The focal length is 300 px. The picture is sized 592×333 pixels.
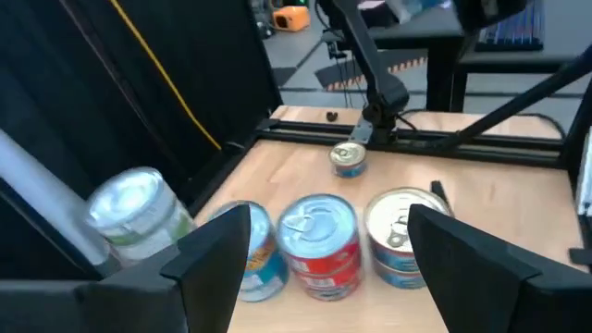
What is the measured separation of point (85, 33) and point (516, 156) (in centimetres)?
188.2

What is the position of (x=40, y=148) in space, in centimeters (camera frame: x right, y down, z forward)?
(-97.1, -8.2, 111.2)

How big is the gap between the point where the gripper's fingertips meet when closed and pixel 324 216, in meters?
0.220

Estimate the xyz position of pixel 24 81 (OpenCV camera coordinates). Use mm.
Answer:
(-1020, -329, 1102)

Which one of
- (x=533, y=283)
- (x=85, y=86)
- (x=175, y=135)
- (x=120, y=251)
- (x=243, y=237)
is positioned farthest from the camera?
(x=175, y=135)

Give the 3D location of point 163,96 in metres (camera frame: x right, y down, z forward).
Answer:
(-0.843, -0.459, 1.854)

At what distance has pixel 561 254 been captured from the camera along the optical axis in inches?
18.67

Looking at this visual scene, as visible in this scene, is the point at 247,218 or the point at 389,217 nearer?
the point at 247,218

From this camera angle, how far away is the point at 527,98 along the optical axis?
53.0 centimetres

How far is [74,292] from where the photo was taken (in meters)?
0.036

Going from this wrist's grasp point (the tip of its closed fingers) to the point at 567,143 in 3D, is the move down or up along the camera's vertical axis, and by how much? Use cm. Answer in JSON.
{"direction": "up", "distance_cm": 7.0}

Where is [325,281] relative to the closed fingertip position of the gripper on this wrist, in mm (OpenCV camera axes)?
(18, 99, 206)

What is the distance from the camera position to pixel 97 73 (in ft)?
5.015

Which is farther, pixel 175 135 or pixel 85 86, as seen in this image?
pixel 175 135

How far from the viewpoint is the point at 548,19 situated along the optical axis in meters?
0.908

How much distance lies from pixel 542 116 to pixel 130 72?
1.897 metres

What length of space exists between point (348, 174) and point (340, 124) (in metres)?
0.215

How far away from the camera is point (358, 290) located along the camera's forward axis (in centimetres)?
35.9

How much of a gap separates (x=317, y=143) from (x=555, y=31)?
757 millimetres

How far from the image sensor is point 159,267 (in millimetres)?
64

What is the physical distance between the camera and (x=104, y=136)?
58.20 inches

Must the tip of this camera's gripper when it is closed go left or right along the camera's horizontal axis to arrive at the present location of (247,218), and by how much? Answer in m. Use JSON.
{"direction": "left", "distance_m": 0.028}

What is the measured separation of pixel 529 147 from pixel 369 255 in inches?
19.42

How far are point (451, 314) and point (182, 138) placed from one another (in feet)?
7.062

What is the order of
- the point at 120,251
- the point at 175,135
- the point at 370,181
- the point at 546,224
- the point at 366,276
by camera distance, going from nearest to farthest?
the point at 120,251, the point at 366,276, the point at 546,224, the point at 370,181, the point at 175,135

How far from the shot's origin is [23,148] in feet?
3.473

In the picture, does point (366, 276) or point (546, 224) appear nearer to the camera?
point (366, 276)
